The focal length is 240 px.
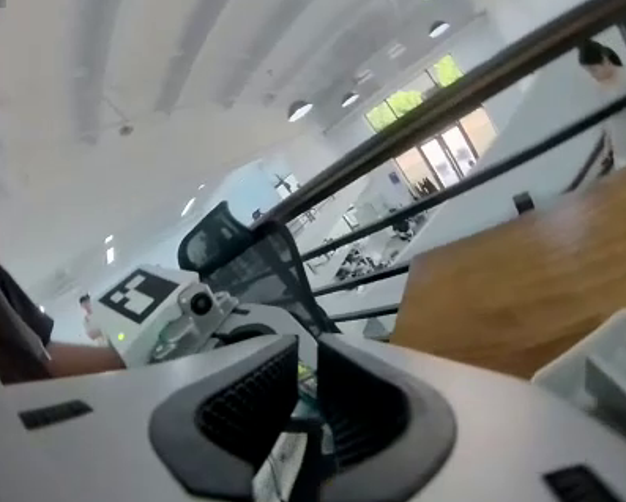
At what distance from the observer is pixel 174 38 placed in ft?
7.164

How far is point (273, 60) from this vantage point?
152.40 inches

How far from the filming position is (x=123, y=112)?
275.1 cm

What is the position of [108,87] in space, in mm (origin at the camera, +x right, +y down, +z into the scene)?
(-2781, -2090, 2086)

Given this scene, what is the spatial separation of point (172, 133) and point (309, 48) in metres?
3.404

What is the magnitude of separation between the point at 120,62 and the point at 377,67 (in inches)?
234.69

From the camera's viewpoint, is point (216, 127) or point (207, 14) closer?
point (207, 14)

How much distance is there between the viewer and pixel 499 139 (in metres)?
1.427

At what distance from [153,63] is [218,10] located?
3.978 ft

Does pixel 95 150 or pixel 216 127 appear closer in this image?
pixel 95 150

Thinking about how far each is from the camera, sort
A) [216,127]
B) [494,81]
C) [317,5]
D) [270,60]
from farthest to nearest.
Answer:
[216,127], [270,60], [317,5], [494,81]

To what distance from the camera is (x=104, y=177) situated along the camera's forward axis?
3139 mm

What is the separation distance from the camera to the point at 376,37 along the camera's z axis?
4.325 m

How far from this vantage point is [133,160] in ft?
11.284

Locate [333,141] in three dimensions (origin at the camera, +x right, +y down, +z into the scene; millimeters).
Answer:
(694, -3580, 7227)

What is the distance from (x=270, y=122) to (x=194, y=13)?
3822 mm

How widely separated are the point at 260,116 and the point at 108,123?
3.732 metres

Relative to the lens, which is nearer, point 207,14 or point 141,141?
point 207,14

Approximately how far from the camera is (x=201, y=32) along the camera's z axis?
2329mm

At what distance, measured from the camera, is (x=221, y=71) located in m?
3.496

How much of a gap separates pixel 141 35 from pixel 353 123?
6.430m

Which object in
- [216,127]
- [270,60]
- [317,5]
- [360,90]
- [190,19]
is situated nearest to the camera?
[190,19]

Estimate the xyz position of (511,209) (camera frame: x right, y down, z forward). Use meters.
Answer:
(1.745, -0.309, 1.717)
